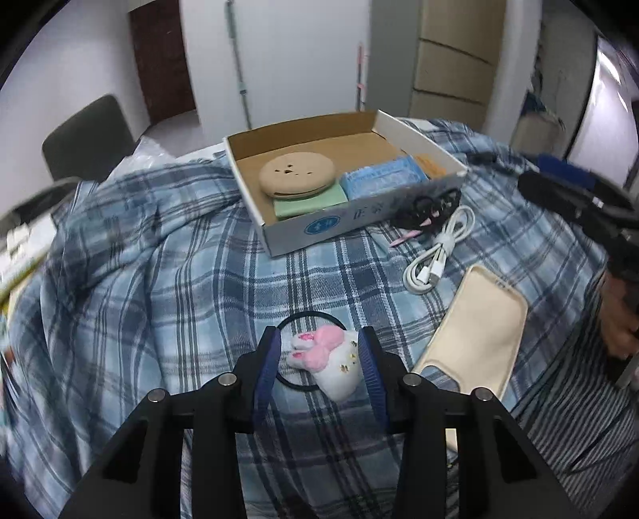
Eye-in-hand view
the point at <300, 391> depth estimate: 140 mm
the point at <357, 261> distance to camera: 203 mm
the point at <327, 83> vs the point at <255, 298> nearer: the point at <255, 298>
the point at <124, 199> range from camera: 182 mm
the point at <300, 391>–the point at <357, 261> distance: 113 mm
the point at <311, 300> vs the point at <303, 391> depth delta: 40 mm
